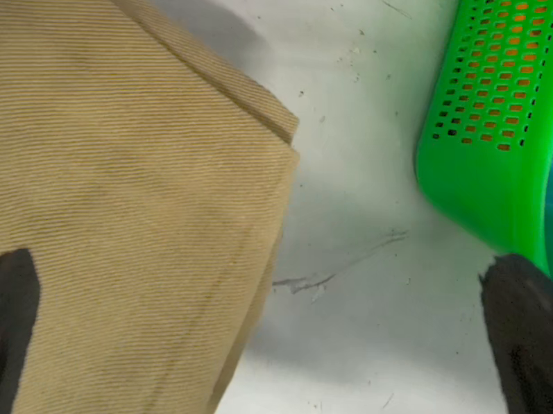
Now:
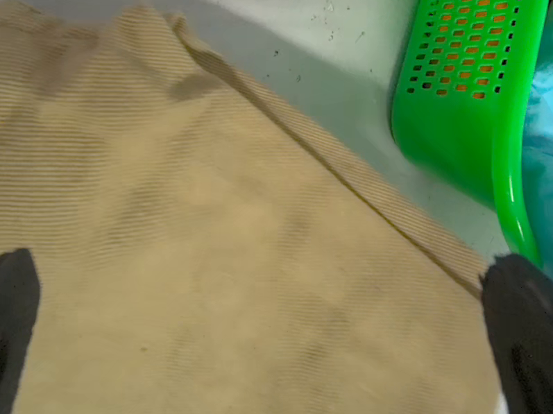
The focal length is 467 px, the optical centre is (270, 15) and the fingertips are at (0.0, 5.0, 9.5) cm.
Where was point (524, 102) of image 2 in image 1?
[550, 158]
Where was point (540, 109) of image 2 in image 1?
out of view
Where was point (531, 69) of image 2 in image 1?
out of view
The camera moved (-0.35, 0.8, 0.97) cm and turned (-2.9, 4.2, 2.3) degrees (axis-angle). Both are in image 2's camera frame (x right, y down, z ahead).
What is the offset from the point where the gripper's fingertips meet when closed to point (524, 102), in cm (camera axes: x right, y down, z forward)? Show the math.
In image 1: (550, 158)
Lens distortion: small
Corrected for the turn = (550, 158) rotated by (2.9, -4.2, -2.3) degrees = (507, 117)
Shift in x = 507 - 524 = -17 px
Pixels from centre = 507 - 270 = 237 px
Depth = (focal length * move right - pixels from centre * move ahead) / shift = (467 * (-0.35) - 237 * 0.97) / (-17) = (-163.45 - 229.89) / (-17) = -393.34 / (-17) = 23.1 cm
Right of the camera ~ 12.6 cm
Down from the camera ~ 4.0 cm
From the fingertips = (right, down, depth) - fingertips = (12.6, 4.0, 23.1) - (0.0, 5.0, 9.5) = (12.6, -1.0, 13.6) cm
Between the fingers? no
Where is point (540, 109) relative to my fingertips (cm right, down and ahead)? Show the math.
In image 1: out of view, so can't triangulate
Depth by eye ~ 26.4 cm
Right of the camera ~ 15.3 cm
Down from the camera ~ 5.0 cm
From the fingertips = (right, down, depth) - fingertips = (15.3, 5.0, 26.4) - (0.0, 5.0, 9.5) = (15.3, 0.0, 16.9) cm
Between the fingers? no
